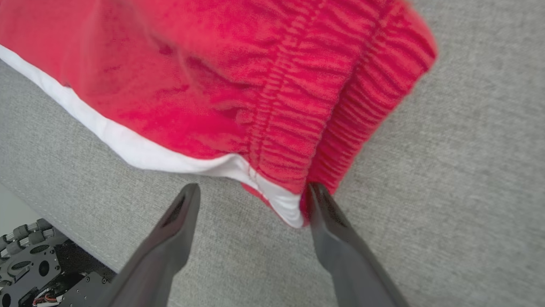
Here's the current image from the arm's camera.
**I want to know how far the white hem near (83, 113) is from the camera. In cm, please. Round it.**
Approximately 16 centimeters.

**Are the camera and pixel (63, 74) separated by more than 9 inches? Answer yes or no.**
No.

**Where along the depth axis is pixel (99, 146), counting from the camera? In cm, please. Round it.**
About 16 centimeters.

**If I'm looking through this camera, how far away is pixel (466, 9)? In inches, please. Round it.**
5 inches, roughly.

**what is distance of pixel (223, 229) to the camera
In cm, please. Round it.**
12 centimeters from the camera.

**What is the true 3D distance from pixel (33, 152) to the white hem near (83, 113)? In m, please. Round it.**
roughly 0.06 meters

